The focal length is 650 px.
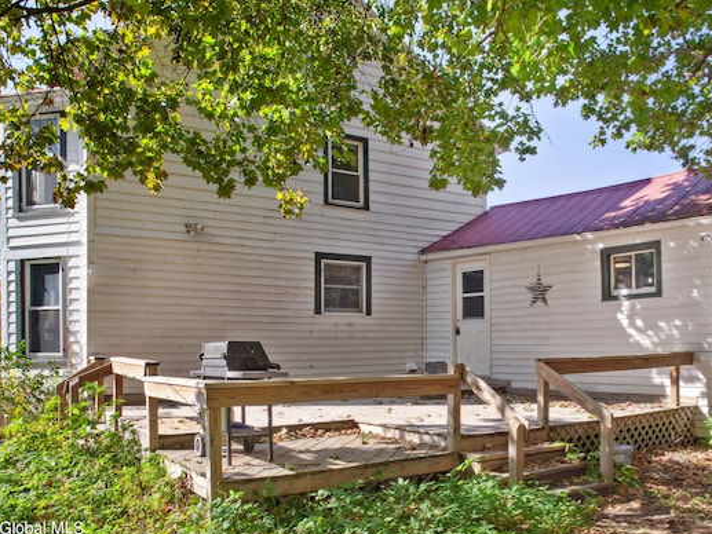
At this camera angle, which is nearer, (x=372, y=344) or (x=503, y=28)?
(x=503, y=28)

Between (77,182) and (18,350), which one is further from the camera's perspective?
(18,350)

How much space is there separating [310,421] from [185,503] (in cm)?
278

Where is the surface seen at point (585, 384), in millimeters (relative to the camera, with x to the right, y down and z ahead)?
(3880, 1987, 10742)

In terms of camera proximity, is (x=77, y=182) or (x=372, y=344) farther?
(x=372, y=344)

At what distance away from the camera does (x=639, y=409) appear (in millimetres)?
8969

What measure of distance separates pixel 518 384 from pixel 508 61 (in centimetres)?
590

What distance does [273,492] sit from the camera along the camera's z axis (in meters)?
5.16

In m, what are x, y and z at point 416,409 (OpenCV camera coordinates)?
(0.93, 2.17, 9.83)

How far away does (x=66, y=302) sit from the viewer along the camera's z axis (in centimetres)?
1056

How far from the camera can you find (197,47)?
6.47 m

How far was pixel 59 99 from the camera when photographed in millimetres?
11190

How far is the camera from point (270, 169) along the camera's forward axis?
7.65m

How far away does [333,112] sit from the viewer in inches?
302

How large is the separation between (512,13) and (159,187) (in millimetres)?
4502

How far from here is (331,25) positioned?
808 centimetres

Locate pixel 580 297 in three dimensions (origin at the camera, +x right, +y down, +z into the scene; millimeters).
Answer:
(3842, 531, 10886)

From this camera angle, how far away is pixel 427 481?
6335 mm

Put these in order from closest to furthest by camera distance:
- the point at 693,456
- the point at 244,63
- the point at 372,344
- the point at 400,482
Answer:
the point at 400,482
the point at 244,63
the point at 693,456
the point at 372,344

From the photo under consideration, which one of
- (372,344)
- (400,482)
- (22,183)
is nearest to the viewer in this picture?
(400,482)

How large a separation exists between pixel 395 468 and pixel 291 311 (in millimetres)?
6525

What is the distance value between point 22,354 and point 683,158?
10161 mm

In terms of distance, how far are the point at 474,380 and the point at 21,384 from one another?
6.17 m
